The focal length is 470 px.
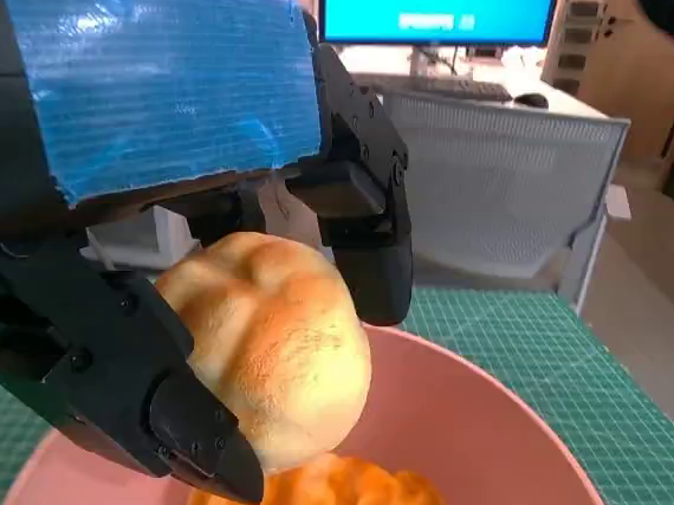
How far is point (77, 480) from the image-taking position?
6.54 inches

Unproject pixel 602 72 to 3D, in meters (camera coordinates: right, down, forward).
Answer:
(1.524, -1.034, 2.679)

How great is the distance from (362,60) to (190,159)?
126.6 cm

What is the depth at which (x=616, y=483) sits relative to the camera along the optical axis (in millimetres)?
284

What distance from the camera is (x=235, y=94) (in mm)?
72

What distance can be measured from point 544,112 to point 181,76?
0.875 metres

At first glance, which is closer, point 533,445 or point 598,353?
point 533,445

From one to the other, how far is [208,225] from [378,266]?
57mm

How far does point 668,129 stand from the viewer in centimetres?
268.4

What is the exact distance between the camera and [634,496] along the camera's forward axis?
0.278 meters

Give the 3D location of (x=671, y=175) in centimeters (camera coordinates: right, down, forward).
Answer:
(187.1, -43.2, 263.8)

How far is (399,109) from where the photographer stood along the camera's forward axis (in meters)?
0.885

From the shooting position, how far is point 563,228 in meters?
0.914

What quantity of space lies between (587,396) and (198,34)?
1.235 feet

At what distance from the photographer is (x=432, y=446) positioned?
23.7cm

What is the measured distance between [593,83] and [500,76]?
1850 mm

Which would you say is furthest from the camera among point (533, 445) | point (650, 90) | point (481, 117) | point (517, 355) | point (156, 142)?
point (650, 90)

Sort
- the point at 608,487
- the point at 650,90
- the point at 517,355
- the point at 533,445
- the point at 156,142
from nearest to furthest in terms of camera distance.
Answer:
the point at 156,142, the point at 533,445, the point at 608,487, the point at 517,355, the point at 650,90

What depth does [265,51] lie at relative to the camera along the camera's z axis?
76 millimetres

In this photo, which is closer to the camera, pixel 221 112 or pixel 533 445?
pixel 221 112

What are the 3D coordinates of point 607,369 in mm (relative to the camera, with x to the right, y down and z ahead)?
(217, 94, 380)

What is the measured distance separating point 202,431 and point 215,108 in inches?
2.39
